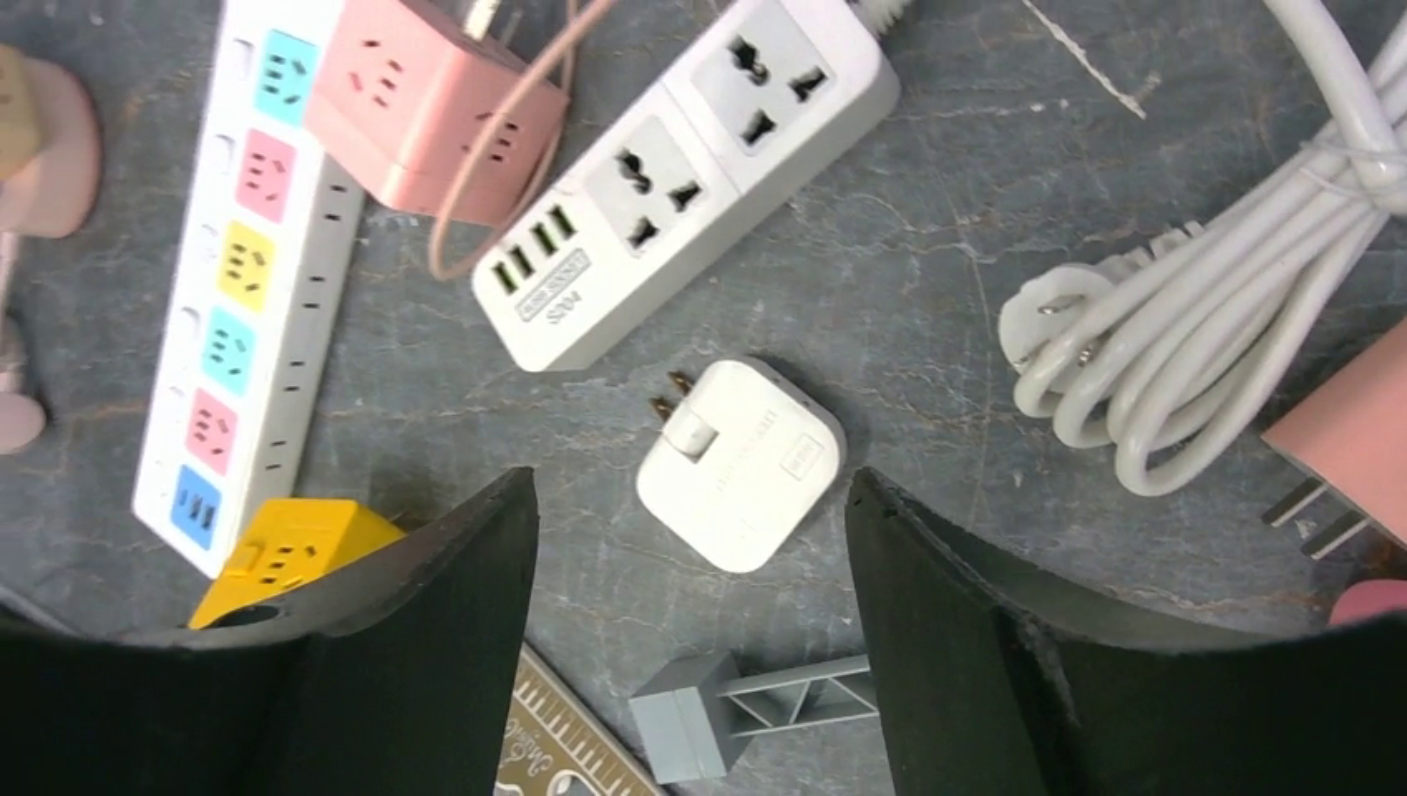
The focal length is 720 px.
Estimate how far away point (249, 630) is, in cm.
6.7
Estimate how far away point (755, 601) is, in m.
0.263
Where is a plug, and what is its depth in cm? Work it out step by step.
Location: (740, 468)
Edge pixels: (670, 529), (791, 384)
Size in pixels = √((791 − 670)² + (529 − 384)²) = 189 px
True size ≈ 6.7 cm
Depth = focal length × true size / size in pixels = 720 × 6.7 / 189 = 25.5 cm
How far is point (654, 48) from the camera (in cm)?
26.0
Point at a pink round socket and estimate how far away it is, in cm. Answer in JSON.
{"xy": [1369, 596], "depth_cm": 17.5}
